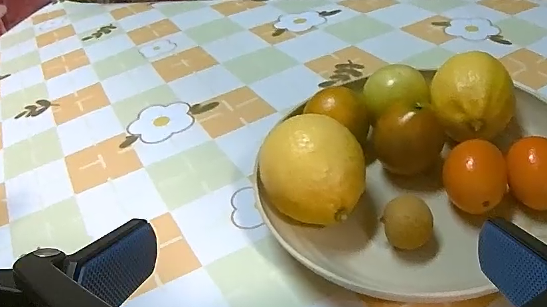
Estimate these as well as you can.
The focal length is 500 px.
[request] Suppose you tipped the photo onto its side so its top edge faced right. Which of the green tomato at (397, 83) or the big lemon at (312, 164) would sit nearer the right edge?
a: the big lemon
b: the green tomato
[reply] b: the green tomato
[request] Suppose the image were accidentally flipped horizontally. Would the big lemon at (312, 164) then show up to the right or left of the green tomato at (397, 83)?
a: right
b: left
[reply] a: right
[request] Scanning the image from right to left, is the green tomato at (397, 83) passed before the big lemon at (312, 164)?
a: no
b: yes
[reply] b: yes
